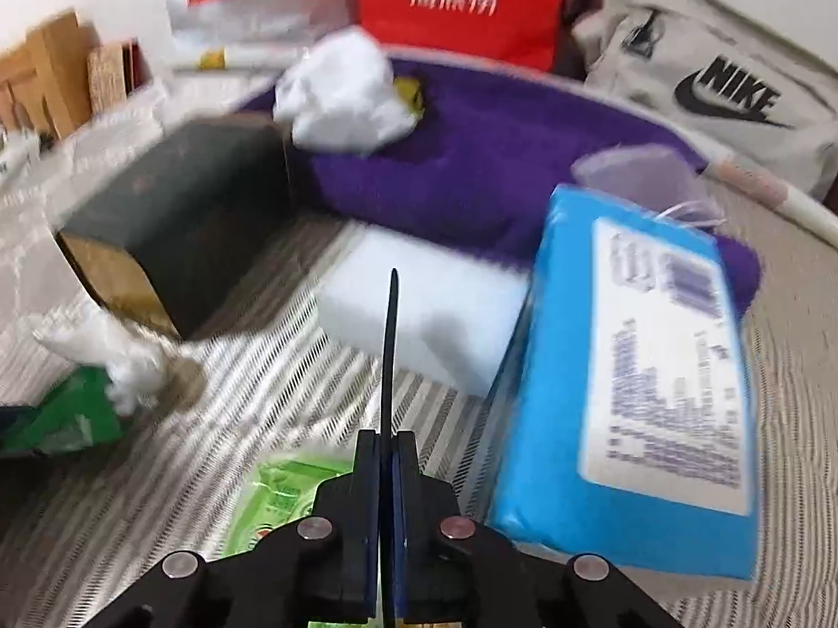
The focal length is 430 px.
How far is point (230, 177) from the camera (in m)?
0.188
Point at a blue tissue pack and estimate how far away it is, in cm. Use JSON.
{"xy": [629, 461], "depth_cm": 9.9}
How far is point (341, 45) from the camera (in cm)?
26.2
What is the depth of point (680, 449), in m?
0.099
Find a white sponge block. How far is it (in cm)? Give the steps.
Location: (459, 304)
Edge pixels: (329, 273), (510, 338)
Size in pixels = sqrt((510 - 329)^2 + (338 - 273)^2) = 192 px
True size ≈ 8.0 cm
Depth = focal length * true size / size in pixels = 430 * 8.0 / 192 = 17.9 cm
